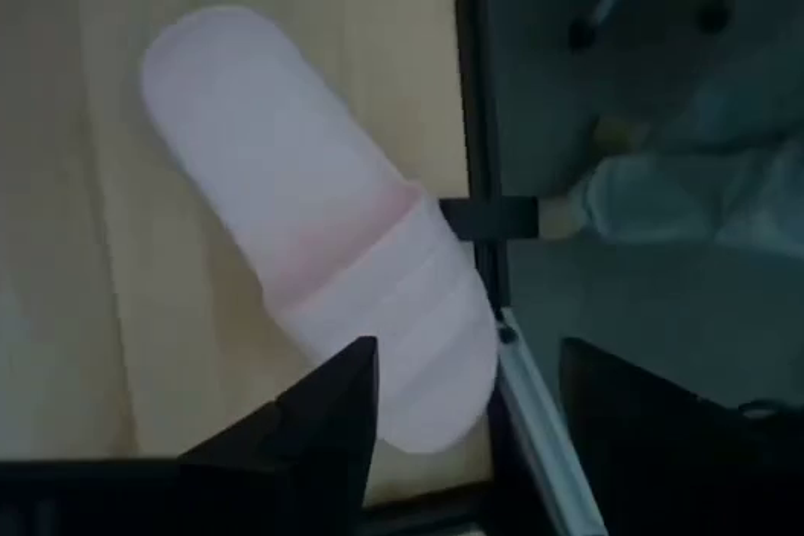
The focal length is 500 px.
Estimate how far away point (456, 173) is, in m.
0.30
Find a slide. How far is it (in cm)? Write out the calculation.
Location: (316, 246)
Edges: (157, 37), (485, 405)
Span in the image = √((485 - 157)² + (405 - 37)²) = 493 px
Actual span ≈ 26.1 cm
Distance from the camera = focal length × actual span / span in the image = 500 × 26.1 / 493 = 26.5 cm
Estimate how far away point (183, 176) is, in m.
0.26
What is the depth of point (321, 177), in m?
0.26
